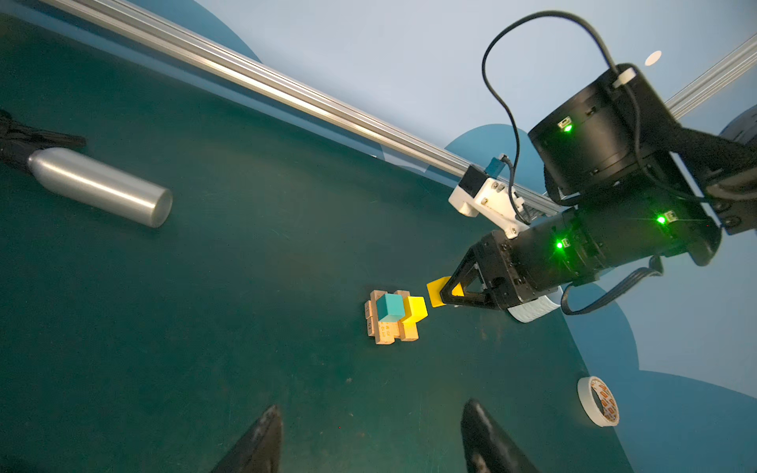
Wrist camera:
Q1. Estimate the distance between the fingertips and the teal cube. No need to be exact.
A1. about 0.28 m

